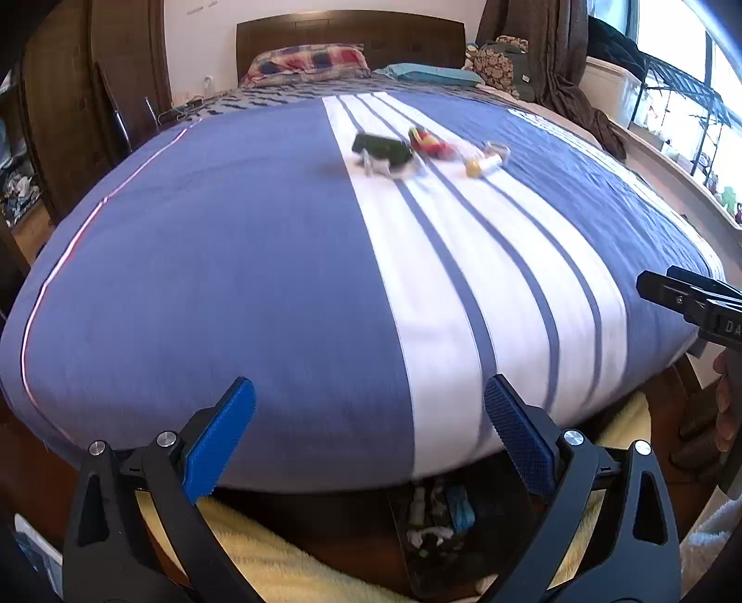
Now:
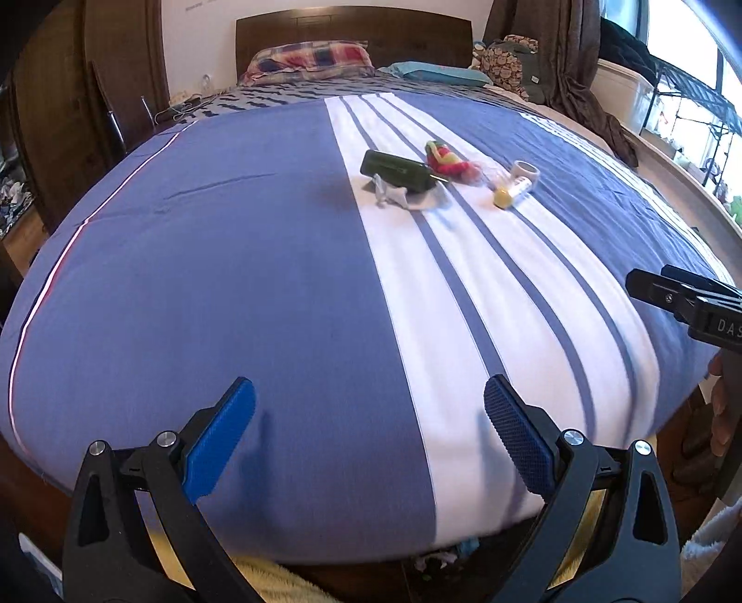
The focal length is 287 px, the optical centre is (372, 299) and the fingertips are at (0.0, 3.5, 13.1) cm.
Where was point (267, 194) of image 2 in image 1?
[273, 171]
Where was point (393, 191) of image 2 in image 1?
[379, 164]
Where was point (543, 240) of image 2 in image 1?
[512, 204]
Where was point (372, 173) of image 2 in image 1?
[361, 149]
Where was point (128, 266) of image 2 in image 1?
[136, 243]
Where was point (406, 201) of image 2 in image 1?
[389, 171]
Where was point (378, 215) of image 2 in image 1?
[367, 183]
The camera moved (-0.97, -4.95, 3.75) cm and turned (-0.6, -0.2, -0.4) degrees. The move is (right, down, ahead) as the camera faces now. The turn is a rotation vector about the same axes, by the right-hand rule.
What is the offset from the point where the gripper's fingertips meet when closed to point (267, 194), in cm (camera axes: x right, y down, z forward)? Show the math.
Same point in image 1: (273, 171)
Lens distortion: too large to triangulate
Depth ≈ 25.7 cm
Right of the camera ≈ -10.4 cm
Down from the camera ≈ -10.5 cm
From the fingertips = (right, down, depth) - fingertips = (-10.4, -10.5, 25.7) - (0.0, 3.5, 13.1) = (-10.4, -14.0, 12.6) cm
Would the fingertips close on that exact spot? no
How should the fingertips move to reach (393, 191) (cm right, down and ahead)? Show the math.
Same point in image 1: (379, 164)
Lens distortion: too large to triangulate
Depth ≈ 23.9 cm
Right of the camera ≈ 1.9 cm
Down from the camera ≈ -9.5 cm
From the fingertips = (right, down, depth) - fingertips = (1.9, -9.5, 23.9) - (0.0, 3.5, 13.1) = (1.9, -13.0, 10.8) cm
Would the fingertips close on that exact spot? no
